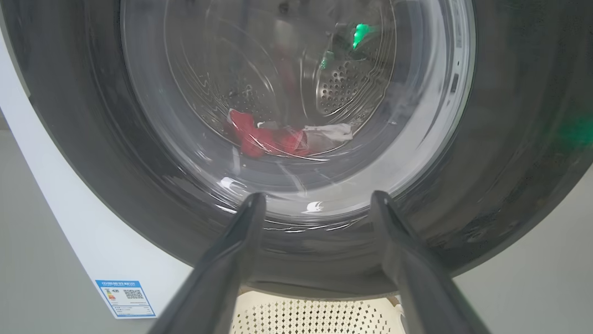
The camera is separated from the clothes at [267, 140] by 419 mm.
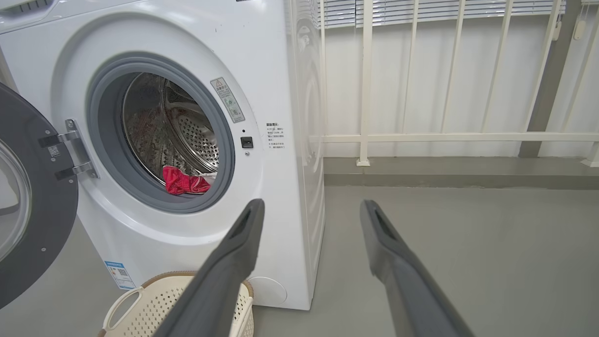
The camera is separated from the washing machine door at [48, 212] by 491 mm.
